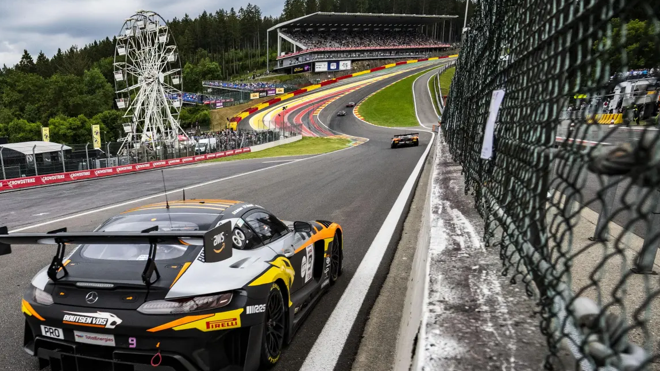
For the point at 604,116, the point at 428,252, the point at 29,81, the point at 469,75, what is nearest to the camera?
the point at 604,116

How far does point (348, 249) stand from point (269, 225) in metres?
2.35

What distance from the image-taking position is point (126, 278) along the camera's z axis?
2.87 meters

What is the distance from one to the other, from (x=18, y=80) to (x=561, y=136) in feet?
301

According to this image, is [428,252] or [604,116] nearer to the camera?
[604,116]

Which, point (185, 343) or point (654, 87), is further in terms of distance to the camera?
point (185, 343)

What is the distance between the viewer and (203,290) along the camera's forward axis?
110 inches

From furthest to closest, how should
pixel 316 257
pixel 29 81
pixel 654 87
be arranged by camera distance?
pixel 29 81 > pixel 316 257 > pixel 654 87

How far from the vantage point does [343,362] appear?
328 centimetres

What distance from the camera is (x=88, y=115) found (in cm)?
7443

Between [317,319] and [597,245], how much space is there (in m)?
3.57

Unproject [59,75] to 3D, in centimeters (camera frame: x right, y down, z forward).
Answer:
(-4641, -1890, 7641)

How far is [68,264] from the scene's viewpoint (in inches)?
125

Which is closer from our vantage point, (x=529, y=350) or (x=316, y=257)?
(x=529, y=350)

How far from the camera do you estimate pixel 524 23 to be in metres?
2.90

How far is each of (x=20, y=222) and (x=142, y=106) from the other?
34002 millimetres

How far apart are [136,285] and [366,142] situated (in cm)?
3493

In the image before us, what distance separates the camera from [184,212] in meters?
3.93

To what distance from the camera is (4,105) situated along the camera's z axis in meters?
73.9

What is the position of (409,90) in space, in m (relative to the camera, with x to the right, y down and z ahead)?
(11.39, -13.88, 71.10)

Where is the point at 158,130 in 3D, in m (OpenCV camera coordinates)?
(-15.04, -4.79, 39.56)

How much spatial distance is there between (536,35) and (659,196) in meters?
2.84

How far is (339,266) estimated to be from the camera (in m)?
5.09
